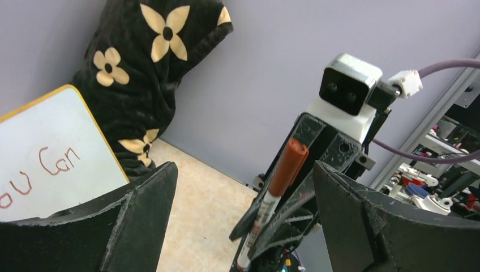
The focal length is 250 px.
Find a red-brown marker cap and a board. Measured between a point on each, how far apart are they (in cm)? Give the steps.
Red-brown marker cap: pixel (295, 150), depth ≈ 13.4 cm
Board: pixel (60, 169), depth ≈ 39.9 cm
Offset in the image plane ≈ 33.4 cm
Depth offset = 39.9 - 13.4 = 26.5 cm
Distance = √(offset in the image plane² + depth offset²) = √(33.4² + 26.5²) = 42.6 cm
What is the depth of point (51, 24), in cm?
64.8
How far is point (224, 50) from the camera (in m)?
0.766
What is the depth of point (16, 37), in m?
0.591
